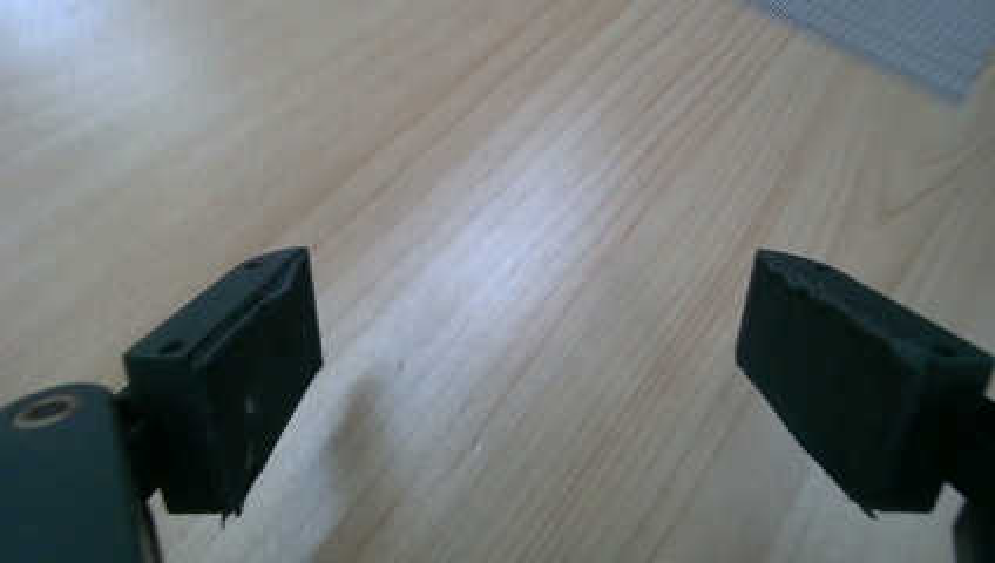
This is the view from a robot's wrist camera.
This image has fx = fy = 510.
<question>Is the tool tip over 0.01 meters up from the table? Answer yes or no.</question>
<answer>yes</answer>
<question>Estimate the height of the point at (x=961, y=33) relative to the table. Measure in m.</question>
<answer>0.000</answer>
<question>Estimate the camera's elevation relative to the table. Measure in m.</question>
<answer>0.125</answer>
